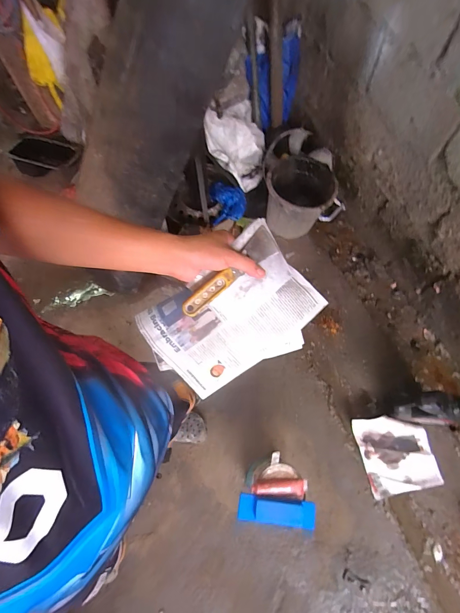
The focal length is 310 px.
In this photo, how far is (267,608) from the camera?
3.369ft

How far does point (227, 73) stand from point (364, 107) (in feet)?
2.006

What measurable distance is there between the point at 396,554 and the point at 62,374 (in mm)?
1336

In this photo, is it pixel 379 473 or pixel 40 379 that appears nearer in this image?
pixel 40 379

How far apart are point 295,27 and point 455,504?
6.320 feet

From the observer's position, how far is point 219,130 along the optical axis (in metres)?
1.428

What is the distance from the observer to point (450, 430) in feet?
4.006

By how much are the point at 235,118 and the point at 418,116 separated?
2.494 ft

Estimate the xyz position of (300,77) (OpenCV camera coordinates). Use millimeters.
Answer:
(306, -997, 1365)

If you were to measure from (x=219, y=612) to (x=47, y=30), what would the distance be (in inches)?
91.83

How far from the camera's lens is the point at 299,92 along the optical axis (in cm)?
142.1

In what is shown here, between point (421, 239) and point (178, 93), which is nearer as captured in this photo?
point (178, 93)

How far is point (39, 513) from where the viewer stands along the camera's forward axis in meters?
0.252

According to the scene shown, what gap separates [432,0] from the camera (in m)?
0.815

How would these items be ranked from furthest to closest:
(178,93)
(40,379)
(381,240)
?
(381,240)
(178,93)
(40,379)

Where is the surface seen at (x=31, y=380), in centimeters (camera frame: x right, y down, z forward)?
(-14.8, 5.5, 23.2)

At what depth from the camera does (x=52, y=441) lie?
25.7 centimetres

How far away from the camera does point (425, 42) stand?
2.939ft

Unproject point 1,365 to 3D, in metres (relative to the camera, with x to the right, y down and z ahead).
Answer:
(-0.153, 0.039, 0.209)

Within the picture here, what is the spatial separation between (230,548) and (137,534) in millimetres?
329

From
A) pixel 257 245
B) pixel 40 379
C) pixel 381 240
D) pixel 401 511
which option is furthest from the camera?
pixel 381 240

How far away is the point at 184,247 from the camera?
1.341ft

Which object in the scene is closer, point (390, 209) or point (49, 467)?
point (49, 467)
